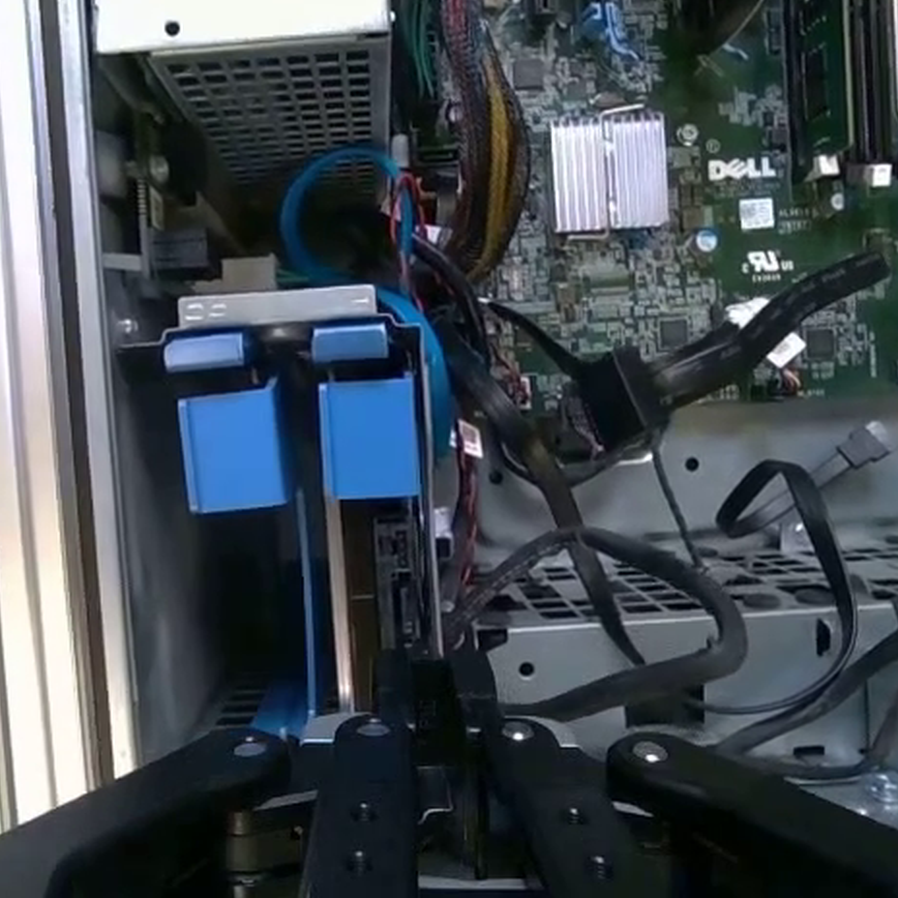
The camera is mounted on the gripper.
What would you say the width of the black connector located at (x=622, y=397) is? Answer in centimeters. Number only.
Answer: 2.6
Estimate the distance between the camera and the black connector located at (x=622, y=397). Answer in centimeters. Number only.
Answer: 29.3
